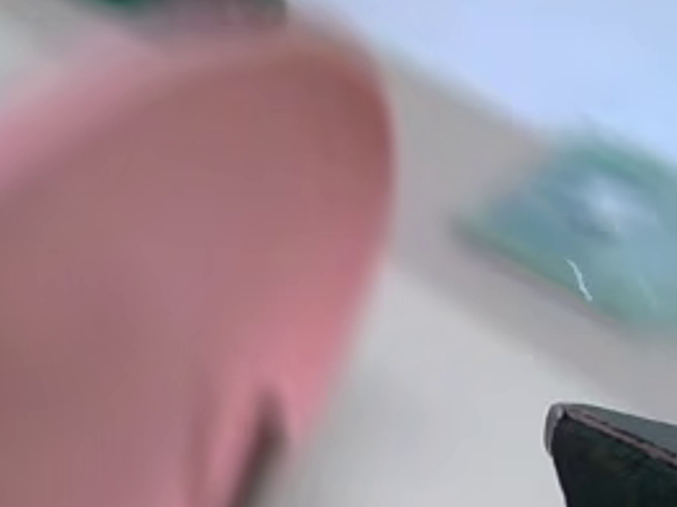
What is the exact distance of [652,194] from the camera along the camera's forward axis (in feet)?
1.913

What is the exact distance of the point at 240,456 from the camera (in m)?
0.275

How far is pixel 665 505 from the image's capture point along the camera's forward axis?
0.277 ft

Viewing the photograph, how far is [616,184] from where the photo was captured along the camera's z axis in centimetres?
59.2
